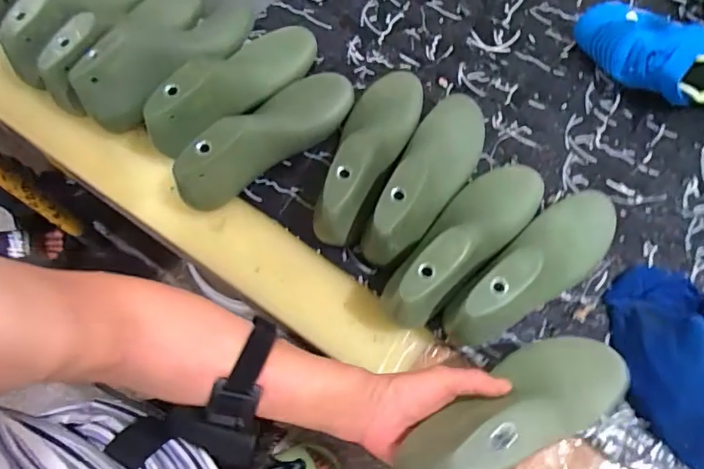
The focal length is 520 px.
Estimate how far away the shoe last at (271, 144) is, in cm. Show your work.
Opposite edges: (177, 193), (349, 82)
Physical span ≈ 23.6 cm
Apparent span = √((349 - 177)² + (193 - 82)²) = 205 px
Distance from the camera = focal length · physical span / apparent span = 520 · 23.6 / 205 = 59.9 cm
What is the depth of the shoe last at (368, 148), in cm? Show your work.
Opposite edges: (410, 72), (317, 238)
Physical span ≈ 21.4 cm
Apparent span = √((410 - 317)² + (238 - 72)²) = 190 px
Distance from the camera = focal length · physical span / apparent span = 520 · 21.4 / 190 = 58.6 cm
